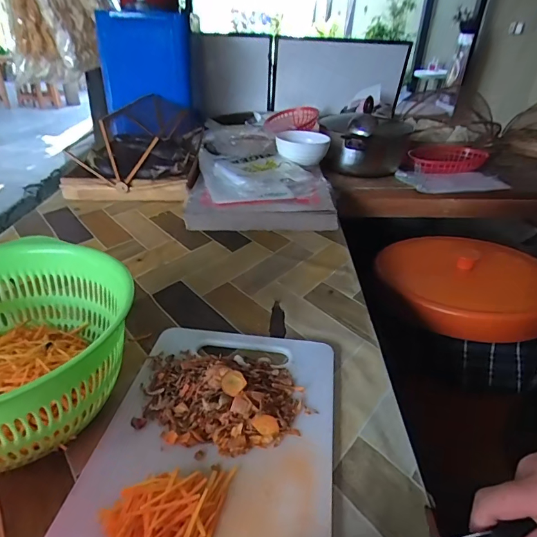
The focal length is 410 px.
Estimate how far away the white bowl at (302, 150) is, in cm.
96.2
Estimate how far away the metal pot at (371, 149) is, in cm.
100.0
